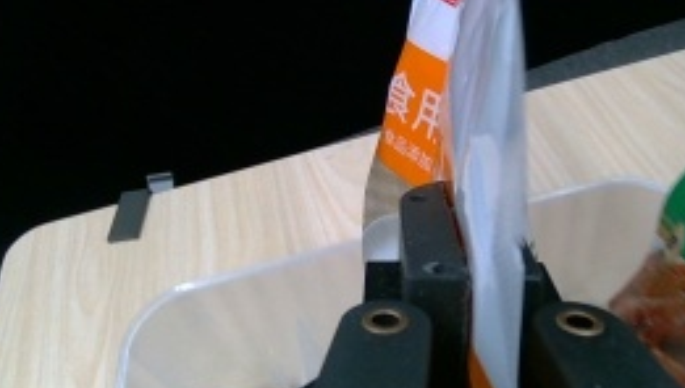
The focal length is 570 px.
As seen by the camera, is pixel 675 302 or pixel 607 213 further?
pixel 607 213

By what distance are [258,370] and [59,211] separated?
0.895 meters

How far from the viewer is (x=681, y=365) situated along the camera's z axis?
0.185 m

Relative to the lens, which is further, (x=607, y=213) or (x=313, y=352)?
(x=313, y=352)

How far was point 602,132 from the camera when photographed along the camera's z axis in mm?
381

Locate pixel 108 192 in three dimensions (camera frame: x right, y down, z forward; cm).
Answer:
(-40.8, -0.3, 103.7)

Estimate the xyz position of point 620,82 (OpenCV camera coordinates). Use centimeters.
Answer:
(20.9, -8.4, 41.1)

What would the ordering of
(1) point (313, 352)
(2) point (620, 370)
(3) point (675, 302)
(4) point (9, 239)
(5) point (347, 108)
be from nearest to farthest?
(2) point (620, 370)
(3) point (675, 302)
(1) point (313, 352)
(5) point (347, 108)
(4) point (9, 239)

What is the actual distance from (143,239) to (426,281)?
34.8 cm

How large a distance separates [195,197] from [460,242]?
0.349m

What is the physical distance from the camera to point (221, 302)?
0.827 feet

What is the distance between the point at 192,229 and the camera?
1.289 feet

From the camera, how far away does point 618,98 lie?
1.313ft

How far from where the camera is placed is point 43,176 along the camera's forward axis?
0.989 metres

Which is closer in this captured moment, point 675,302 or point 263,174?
point 675,302

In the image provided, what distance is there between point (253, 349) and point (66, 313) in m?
0.152

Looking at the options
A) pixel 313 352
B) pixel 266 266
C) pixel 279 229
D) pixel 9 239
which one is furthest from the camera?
pixel 9 239

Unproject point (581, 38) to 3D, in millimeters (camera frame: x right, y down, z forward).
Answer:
(456, -298, 1047)

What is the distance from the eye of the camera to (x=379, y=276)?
0.301 feet

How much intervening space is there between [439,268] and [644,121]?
14.37 inches

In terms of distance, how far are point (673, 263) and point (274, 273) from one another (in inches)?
6.30

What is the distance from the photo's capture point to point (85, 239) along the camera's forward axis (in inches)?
15.91

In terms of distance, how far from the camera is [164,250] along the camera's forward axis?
38.5 cm
